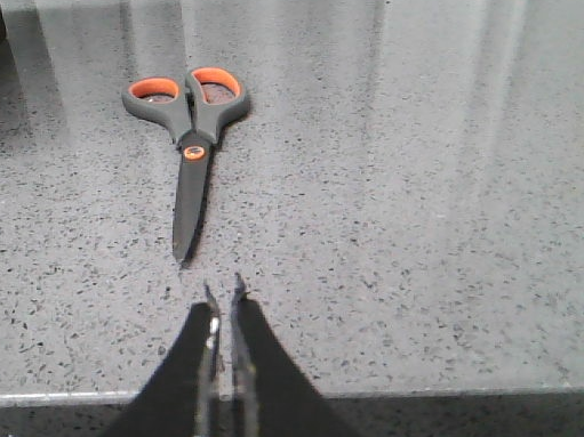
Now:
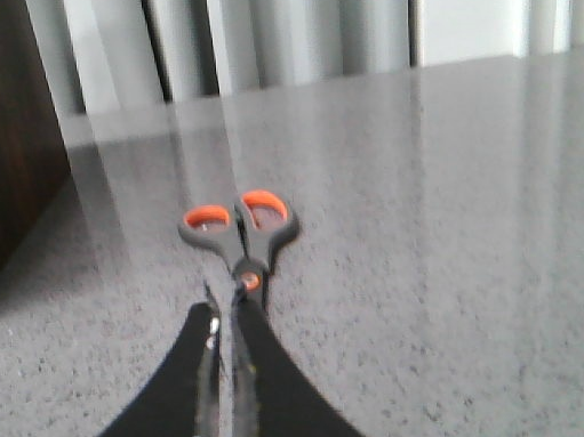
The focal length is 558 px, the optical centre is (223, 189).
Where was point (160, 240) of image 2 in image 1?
[102, 109]
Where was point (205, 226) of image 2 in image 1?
[151, 98]
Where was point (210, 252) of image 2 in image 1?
[156, 124]
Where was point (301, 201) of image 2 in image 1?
[255, 81]
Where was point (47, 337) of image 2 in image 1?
out of view
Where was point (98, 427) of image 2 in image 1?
[23, 282]
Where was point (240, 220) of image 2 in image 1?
[190, 95]
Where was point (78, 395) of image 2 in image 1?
[2, 251]
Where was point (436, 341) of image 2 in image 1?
[379, 217]
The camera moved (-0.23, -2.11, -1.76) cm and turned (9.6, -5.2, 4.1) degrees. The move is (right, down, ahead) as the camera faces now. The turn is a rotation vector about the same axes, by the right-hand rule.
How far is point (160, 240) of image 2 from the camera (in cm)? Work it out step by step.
Same point in image 1: (102, 109)
Lens distortion: small
With the camera's turn undone = (102, 109) rotated by (-9.6, 5.2, -4.1) degrees = (153, 210)
Shift in y = 210 - 240 = -30 px
Pixels from centre = 210 - 189 = 21 px
Depth = (focal length × move down - pixels from centre × move ahead) / shift = (558 × (-2.11) - 21 × (-1.76)) / (-30) = (-1177.38 - (-36.96)) / (-30) = -1140.42 / (-30) = 38.0 cm
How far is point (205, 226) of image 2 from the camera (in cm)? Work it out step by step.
Same point in image 1: (151, 98)
Lens distortion: small
With the camera's turn undone = (151, 98) rotated by (-9.6, 5.2, -4.1) degrees = (200, 196)
Shift in y = 196 - 226 = -30 px
Pixels from centre = 196 - 189 = 7 px
Depth = (focal length × move down - pixels from centre × move ahead) / shift = (558 × (-2.11) - 7 × (-1.76)) / (-30) = (-1177.38 - (-12.32)) / (-30) = -1165.06 / (-30) = 38.8 cm
